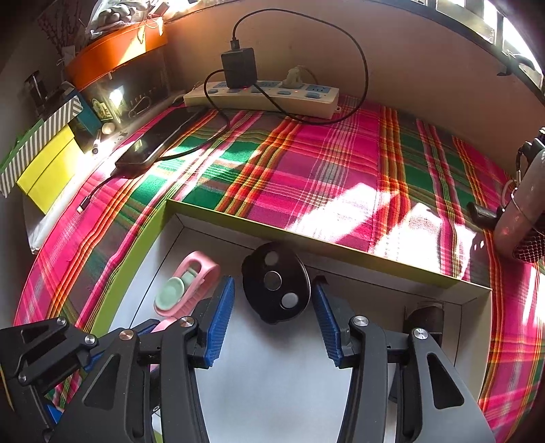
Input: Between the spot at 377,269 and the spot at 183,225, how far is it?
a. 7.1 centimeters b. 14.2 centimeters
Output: b
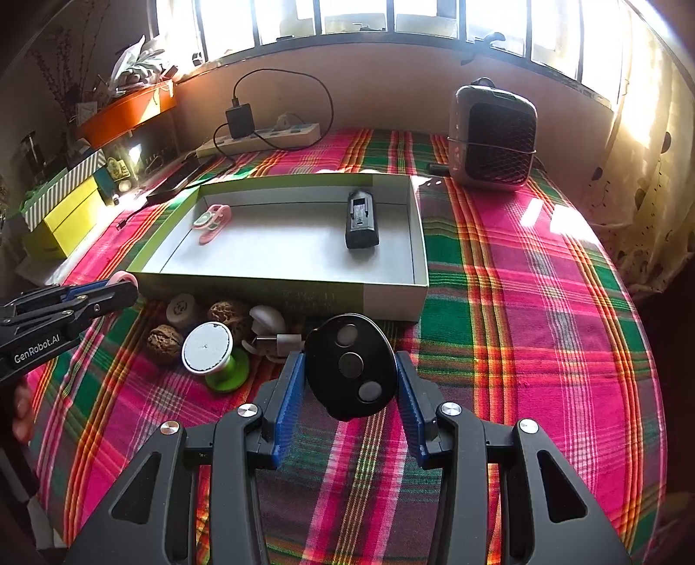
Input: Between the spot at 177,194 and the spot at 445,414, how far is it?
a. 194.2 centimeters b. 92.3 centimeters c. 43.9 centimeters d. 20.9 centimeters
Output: c
